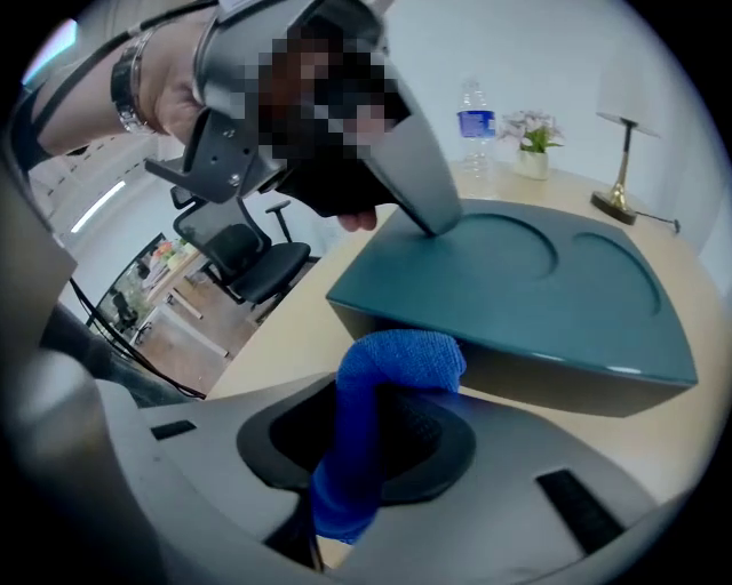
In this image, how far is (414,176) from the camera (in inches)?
2.58

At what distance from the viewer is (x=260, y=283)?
33.47 inches

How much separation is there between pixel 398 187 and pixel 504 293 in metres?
0.071

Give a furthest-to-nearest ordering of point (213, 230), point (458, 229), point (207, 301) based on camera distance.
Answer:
point (207, 301), point (213, 230), point (458, 229)

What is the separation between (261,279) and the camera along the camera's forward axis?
2.886 feet

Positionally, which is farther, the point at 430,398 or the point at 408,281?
the point at 408,281

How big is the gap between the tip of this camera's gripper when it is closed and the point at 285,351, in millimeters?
89

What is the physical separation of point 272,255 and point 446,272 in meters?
1.178

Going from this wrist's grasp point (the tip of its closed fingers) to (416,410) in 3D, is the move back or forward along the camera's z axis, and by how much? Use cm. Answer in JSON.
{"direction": "back", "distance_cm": 4.4}

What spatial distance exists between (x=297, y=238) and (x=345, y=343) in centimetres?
146.4

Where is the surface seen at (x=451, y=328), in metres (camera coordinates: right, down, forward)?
(0.037, 0.016, 0.068)

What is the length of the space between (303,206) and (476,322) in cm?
133.2

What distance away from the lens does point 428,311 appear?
0.250 feet

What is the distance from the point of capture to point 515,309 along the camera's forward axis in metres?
0.062

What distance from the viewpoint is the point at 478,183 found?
0.241m

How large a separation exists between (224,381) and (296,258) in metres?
0.868

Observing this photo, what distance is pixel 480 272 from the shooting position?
8.2 centimetres

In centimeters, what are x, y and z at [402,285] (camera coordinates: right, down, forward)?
(2.1, -0.4, 9.1)

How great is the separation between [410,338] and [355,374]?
1.44 inches

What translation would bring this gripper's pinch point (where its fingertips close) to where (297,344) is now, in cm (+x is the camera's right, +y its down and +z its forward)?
(-5.9, 0.1, 5.9)

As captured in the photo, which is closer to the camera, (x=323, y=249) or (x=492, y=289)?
(x=492, y=289)

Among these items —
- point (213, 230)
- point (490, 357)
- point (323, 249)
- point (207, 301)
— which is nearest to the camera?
point (490, 357)

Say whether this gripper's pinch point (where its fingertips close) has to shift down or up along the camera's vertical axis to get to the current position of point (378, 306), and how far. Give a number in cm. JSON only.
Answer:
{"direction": "up", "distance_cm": 4.5}

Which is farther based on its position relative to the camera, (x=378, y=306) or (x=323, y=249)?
(x=323, y=249)

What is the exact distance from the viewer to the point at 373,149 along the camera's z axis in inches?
2.14

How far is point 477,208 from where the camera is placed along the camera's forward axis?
0.411 ft

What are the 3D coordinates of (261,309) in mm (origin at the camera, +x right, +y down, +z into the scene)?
(-792, 135, 1224)
